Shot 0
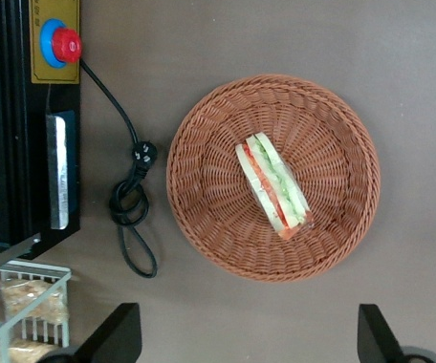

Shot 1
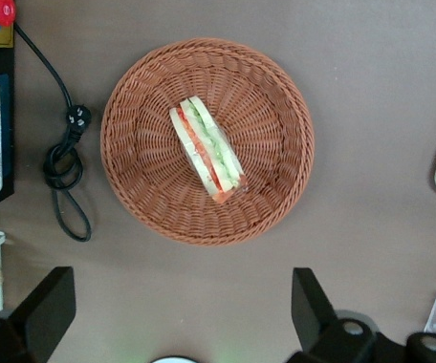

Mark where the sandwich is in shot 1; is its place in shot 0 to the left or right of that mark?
Right.
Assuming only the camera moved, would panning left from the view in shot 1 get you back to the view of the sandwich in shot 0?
Yes.
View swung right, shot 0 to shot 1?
Yes.
